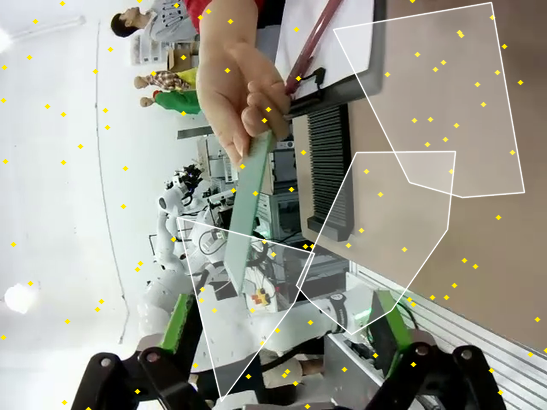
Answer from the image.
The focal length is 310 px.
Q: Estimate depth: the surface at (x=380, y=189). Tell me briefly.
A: Around 62.8 centimeters.
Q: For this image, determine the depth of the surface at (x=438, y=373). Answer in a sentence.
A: The camera is 8.4 centimeters from the surface at (x=438, y=373).
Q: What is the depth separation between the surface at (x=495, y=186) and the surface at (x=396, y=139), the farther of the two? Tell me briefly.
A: About 19.5 centimeters.
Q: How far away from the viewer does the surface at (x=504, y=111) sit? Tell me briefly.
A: Estimated at 32.2 centimeters.
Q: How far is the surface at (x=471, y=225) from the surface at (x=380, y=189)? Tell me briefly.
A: Roughly 24.1 centimeters.
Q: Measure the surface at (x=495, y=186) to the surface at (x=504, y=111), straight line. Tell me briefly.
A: 10.9 centimeters or so.
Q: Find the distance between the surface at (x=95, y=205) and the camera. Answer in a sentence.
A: The depth is 448.7 centimeters.
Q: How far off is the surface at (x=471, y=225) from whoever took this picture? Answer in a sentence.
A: It's roughly 41.2 centimeters from the lens.
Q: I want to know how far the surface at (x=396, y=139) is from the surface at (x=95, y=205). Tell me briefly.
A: About 506.4 centimeters, straight-line.
